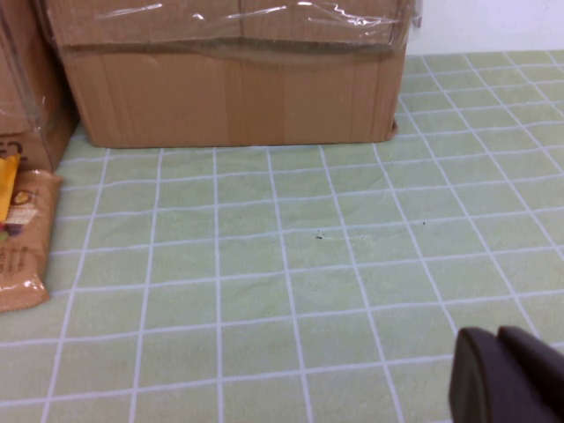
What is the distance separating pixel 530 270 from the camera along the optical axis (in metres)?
0.378

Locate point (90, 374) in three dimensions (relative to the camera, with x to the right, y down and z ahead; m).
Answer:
(-0.112, 0.090, 0.319)

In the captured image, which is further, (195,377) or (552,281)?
(552,281)

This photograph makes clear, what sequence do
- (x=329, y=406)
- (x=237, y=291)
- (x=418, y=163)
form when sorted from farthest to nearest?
1. (x=418, y=163)
2. (x=237, y=291)
3. (x=329, y=406)

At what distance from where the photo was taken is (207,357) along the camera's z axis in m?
0.327

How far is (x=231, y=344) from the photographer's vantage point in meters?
0.334

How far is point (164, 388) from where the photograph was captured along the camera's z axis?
31.2 cm

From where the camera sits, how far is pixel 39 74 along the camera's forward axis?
17.51 inches

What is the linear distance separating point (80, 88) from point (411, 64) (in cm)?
37.4

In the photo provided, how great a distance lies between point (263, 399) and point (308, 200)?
184mm

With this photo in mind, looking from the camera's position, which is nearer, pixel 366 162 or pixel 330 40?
pixel 330 40

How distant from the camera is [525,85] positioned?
0.585 m

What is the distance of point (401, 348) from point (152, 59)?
299 millimetres

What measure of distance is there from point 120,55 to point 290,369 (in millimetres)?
288

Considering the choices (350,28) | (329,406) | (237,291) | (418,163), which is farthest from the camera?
(418,163)

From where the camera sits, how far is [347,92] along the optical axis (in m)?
0.464

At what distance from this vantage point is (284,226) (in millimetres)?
418

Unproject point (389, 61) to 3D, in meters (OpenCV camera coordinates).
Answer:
(0.090, -0.134, 0.444)

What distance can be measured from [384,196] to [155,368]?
0.230 metres

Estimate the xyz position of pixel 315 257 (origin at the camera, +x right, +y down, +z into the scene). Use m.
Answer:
(0.026, 0.025, 0.390)

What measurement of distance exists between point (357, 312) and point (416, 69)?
376mm

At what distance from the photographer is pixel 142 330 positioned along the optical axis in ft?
1.126

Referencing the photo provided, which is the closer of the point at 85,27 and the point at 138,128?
the point at 85,27
